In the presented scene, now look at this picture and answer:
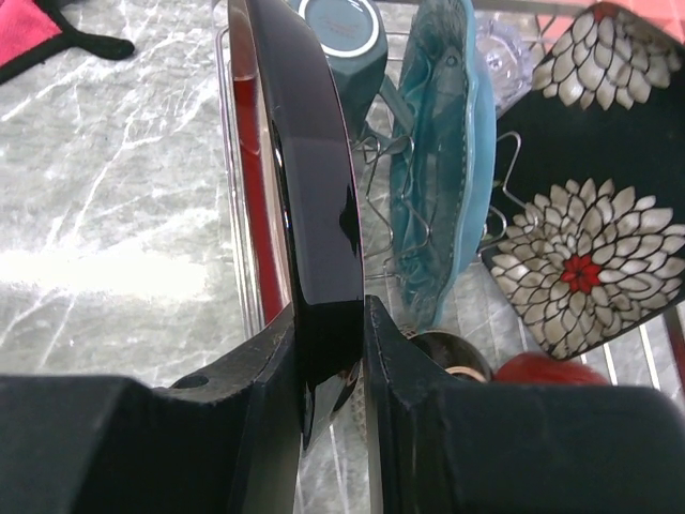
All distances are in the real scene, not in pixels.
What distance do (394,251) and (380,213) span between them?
38 mm

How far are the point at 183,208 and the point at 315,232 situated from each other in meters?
0.25

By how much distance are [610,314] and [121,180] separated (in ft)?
1.22

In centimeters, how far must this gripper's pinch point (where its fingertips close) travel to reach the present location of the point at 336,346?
2.6

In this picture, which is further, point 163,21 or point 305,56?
point 163,21

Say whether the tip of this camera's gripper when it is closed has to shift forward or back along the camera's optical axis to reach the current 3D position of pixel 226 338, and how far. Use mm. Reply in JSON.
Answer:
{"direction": "forward", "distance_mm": 176}

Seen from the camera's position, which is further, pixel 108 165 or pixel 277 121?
pixel 108 165

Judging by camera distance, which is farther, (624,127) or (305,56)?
(624,127)

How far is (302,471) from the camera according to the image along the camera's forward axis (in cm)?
32.3

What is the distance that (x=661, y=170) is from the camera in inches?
10.53

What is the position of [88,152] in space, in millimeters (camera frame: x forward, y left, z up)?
(323, 203, 79)

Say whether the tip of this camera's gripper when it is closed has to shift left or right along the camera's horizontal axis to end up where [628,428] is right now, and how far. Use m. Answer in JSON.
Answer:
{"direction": "right", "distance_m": 0.027}

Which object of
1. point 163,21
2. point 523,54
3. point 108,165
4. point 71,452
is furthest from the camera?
point 163,21

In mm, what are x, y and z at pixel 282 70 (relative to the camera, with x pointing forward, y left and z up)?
(118, 19, 52)

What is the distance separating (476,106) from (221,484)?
0.16 meters

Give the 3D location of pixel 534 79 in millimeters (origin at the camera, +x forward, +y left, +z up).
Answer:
(323, -142, 135)

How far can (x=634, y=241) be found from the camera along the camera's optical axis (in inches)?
10.94

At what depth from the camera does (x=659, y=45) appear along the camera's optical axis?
260 millimetres

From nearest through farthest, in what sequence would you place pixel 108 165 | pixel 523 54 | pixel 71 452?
1. pixel 71 452
2. pixel 523 54
3. pixel 108 165

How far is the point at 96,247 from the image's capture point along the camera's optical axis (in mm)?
313

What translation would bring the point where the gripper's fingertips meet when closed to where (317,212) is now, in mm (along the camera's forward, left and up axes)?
(-33, 4, 30)

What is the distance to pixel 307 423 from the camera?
13.2 cm

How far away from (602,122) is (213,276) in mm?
312

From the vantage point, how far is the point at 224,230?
0.34m

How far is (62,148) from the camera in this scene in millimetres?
319

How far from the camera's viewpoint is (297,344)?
115 millimetres
